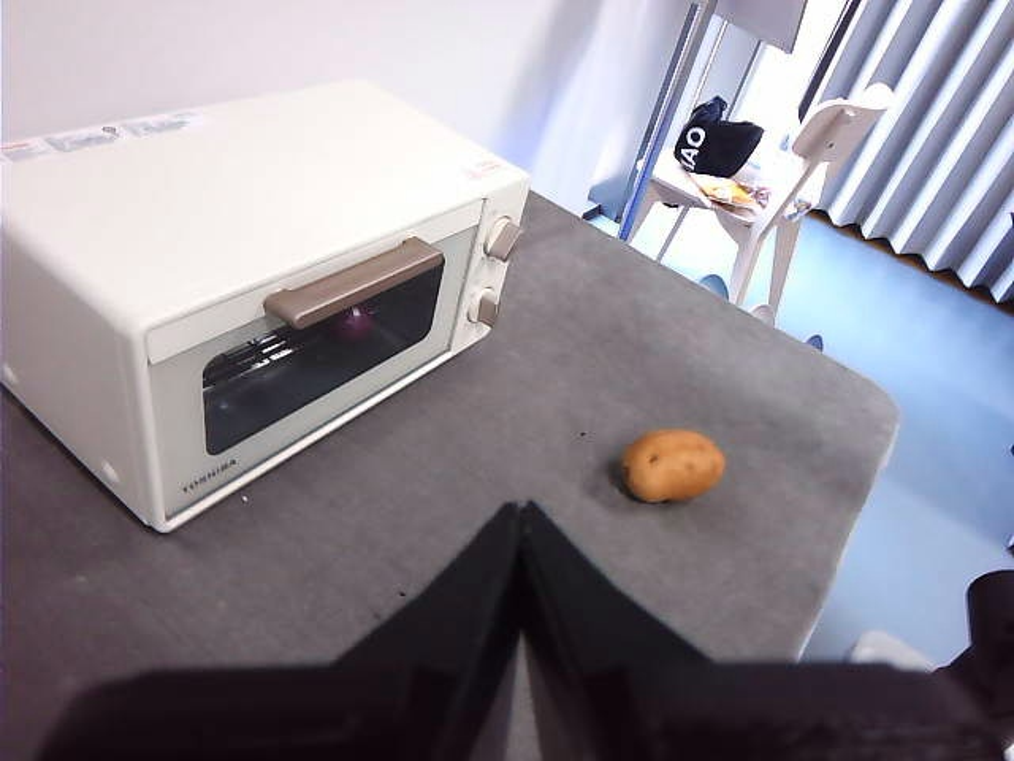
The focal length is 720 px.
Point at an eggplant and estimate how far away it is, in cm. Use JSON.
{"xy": [350, 324], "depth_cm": 53.1}
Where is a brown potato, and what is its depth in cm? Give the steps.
Location: (672, 463)
Endpoints: (622, 469), (724, 461)
Size in the image = √((724 − 622)² + (469 − 461)²) = 102 px
Real size ≈ 9.0 cm
Depth = focal length × real size / size in the image = 720 × 9.0 / 102 = 63.5 cm
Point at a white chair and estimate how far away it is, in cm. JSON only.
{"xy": [778, 175], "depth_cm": 191.7}
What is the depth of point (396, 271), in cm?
48.1
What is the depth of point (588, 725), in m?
0.07
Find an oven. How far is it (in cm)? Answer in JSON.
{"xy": [238, 192], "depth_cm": 48.3}
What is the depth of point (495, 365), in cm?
73.4
